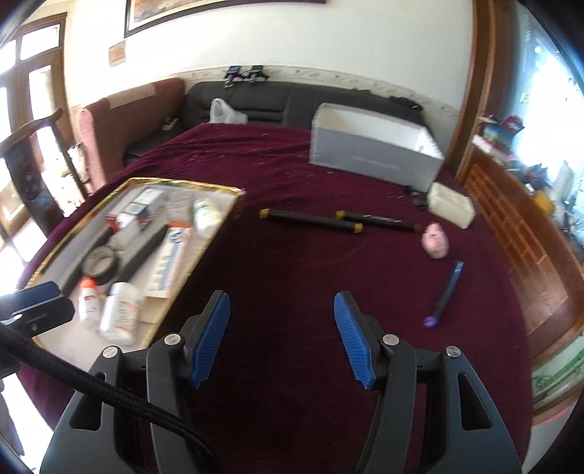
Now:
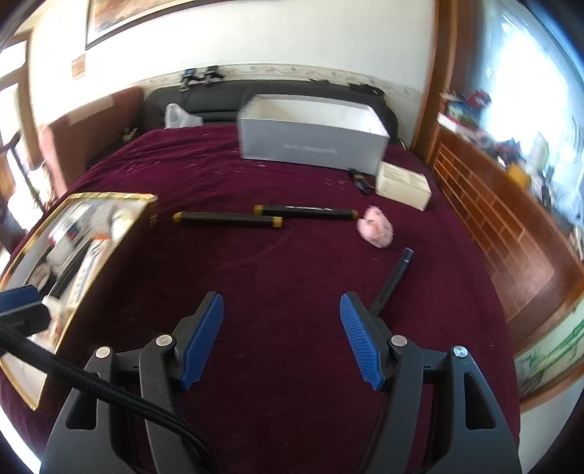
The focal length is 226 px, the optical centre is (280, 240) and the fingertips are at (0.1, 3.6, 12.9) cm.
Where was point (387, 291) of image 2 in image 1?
[444, 297]
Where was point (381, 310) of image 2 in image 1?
[442, 312]
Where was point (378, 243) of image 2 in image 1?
[438, 255]
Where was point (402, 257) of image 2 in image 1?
[453, 269]
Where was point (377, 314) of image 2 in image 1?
[440, 314]
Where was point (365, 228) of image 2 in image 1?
[428, 241]
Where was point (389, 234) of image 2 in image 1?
[446, 248]
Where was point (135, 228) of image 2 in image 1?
[227, 220]
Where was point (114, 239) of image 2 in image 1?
[199, 229]
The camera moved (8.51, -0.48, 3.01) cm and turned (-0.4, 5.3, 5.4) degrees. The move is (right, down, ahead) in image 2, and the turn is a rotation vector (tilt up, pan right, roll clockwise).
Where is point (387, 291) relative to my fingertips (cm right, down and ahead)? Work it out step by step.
Match in image 1: (444, 297)
Lens distortion: too large to triangulate
Depth by eye ≈ 22.0 cm
Right of the camera ≈ 11.5 cm
Down from the camera ≈ 5.5 cm
Offset = (right, down, depth) - fingertips = (11.5, 5.5, 22.0) - (0.1, 3.6, 12.9) = (11.4, 1.9, 9.1) cm
Is that point where the fingertips would close? no
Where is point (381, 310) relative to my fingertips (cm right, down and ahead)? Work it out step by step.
Match in image 1: (442, 312)
Lens distortion: too large to triangulate
Depth by eye ≈ 20.9 cm
Right of the camera ≈ 10.5 cm
Down from the camera ≈ 7.3 cm
Offset = (right, down, depth) - fingertips = (10.5, 7.3, 20.9) - (0.1, 3.6, 12.9) = (10.4, 3.7, 8.0) cm
Is that point where the fingertips would close? no
